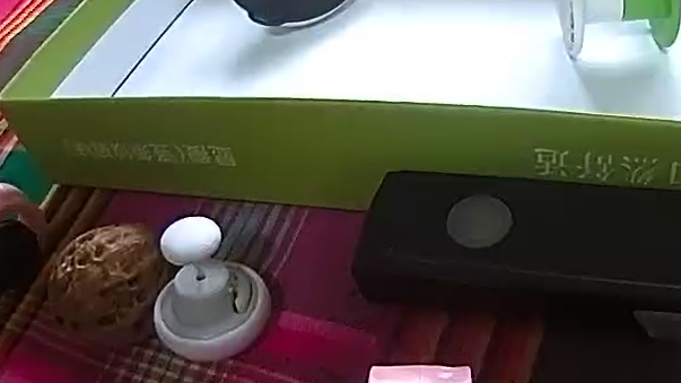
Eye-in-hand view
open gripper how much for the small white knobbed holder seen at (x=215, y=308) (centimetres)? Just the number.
2.1

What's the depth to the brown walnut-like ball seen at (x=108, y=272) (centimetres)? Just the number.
13.9

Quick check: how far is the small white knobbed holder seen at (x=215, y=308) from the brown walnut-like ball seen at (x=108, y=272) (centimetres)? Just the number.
2.5

